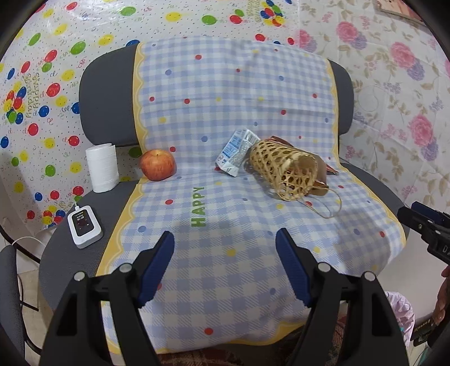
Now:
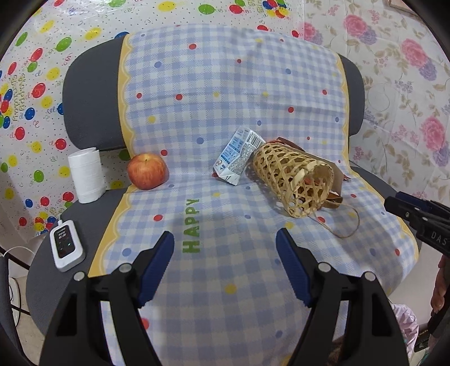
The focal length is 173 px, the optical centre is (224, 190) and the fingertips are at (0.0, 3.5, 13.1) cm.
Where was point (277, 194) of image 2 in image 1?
[270, 183]
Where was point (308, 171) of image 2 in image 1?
[293, 160]
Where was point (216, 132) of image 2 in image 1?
[218, 131]
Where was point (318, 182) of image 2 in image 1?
[305, 172]
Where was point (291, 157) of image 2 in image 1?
[280, 150]
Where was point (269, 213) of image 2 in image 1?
[263, 198]
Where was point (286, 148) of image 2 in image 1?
[277, 144]
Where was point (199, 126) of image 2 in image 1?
[204, 126]
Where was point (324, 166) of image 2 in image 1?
[307, 157]
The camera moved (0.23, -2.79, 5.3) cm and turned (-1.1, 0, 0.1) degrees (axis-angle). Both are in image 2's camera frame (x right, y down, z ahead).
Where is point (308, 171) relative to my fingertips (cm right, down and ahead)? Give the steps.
Same point in image 1: (293, 160)
Lens distortion: too large to triangulate
Depth by eye ≈ 19.9 cm
Right of the camera ≈ 10.7 cm
Down from the camera ≈ -2.4 cm
Offset = (right, down, depth) − fingertips = (10.7, -2.4, 19.9) − (0.0, 3.5, 13.1) = (10.7, -5.9, 6.8) cm
Is that point where the fingertips would close? no
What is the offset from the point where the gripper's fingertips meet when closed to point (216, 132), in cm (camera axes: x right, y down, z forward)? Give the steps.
Same point in image 1: (218, 131)
Lens distortion: small
With the camera's turn undone = (218, 131) rotated by (1.1, 0, -0.1) degrees = (218, 127)
Disparity in y = 127 − 132 = -5 px, too small to triangulate
Depth by eye ≈ 33.9 cm
Right of the camera ≈ -1.5 cm
Down from the camera ≈ -11.9 cm
Offset = (right, down, depth) − fingertips = (-1.5, -11.9, 33.9) − (0.0, 3.5, 13.1) = (-1.5, -15.4, 20.8) cm
Is that point where the fingertips would close? no
